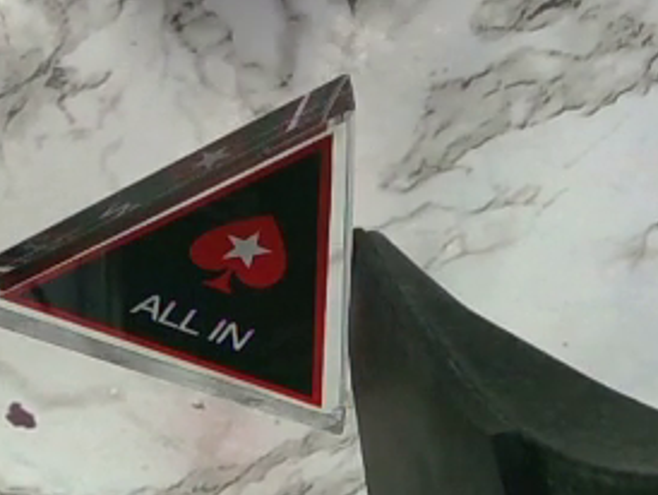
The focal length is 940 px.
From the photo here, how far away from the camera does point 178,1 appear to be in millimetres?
187

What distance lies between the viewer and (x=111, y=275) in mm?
142

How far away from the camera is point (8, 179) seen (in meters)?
0.21

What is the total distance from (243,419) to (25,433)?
0.202 ft

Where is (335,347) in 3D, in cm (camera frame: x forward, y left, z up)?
(15.6, 0.0, -1.6)

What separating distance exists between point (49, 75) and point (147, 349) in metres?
0.08

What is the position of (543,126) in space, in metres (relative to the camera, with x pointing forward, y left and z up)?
(0.206, -0.045, 0.026)

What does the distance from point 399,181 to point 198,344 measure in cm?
7.9

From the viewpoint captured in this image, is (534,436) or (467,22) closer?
(534,436)

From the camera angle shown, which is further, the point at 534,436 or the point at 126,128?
the point at 126,128

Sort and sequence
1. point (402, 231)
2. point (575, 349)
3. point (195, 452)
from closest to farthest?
point (402, 231) → point (575, 349) → point (195, 452)

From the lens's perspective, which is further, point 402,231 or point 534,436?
point 402,231

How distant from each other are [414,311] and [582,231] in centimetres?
12.3

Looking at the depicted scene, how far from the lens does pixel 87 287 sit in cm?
14.1

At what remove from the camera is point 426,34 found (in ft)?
0.63

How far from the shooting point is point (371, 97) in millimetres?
201

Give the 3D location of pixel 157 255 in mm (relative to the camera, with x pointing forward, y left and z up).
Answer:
(142, 26, -1)

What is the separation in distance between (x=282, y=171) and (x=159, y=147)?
7.4cm

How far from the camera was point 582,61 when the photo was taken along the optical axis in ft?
0.65

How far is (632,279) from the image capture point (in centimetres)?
23.0

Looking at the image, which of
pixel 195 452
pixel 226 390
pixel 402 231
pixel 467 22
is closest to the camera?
pixel 226 390

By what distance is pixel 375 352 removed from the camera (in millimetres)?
119

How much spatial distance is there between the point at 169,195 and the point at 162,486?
154 mm
